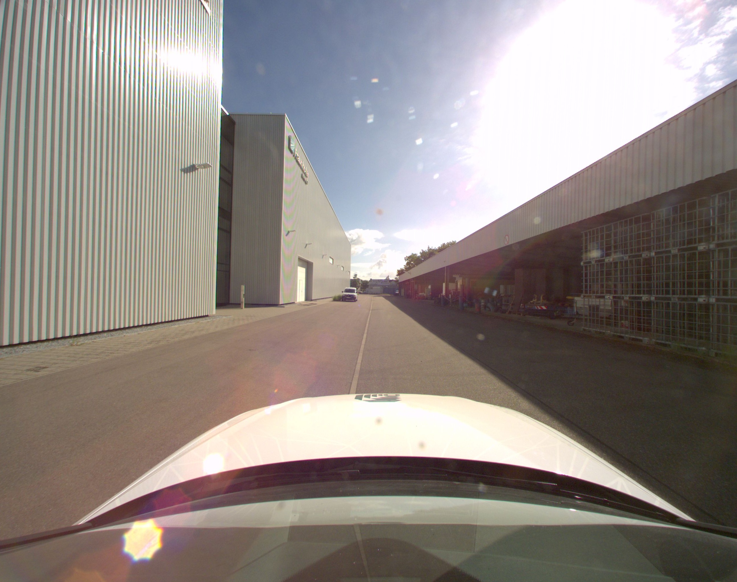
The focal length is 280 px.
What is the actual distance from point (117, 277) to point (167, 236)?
235 centimetres

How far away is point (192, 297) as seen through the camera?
1073 centimetres

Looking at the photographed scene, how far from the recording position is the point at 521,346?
7296 mm

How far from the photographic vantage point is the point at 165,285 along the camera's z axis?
936 cm

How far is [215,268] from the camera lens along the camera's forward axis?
12.2 meters

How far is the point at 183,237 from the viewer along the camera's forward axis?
1014 centimetres

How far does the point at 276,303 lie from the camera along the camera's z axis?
817 inches

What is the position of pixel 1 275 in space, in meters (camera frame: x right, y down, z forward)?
(-7.02, -0.25, 5.20)

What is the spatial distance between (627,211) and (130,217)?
64.4 feet

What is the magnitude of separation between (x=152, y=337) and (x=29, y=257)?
279cm

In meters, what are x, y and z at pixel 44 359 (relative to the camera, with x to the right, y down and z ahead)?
(-5.90, 1.24, 4.94)

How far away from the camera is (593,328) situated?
34.1 feet

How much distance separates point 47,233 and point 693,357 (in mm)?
14110

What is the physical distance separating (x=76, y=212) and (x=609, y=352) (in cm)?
1300

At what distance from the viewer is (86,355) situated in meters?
5.38

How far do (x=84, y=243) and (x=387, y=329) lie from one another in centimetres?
904

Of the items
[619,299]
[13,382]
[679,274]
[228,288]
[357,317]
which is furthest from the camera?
[228,288]

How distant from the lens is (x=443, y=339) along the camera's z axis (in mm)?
8514

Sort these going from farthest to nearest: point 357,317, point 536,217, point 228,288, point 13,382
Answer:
1. point 228,288
2. point 357,317
3. point 536,217
4. point 13,382

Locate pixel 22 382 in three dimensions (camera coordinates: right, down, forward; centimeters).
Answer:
(-491, 129, 386)

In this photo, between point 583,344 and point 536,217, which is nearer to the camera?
point 583,344

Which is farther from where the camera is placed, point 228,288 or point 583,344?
point 228,288

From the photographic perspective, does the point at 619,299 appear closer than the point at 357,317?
Yes
